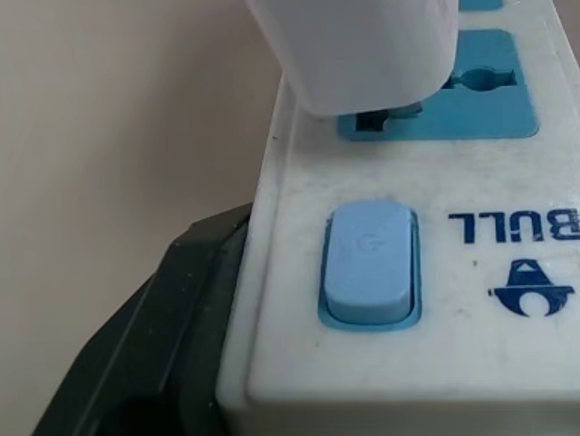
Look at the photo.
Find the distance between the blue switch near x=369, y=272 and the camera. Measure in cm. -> 7.3
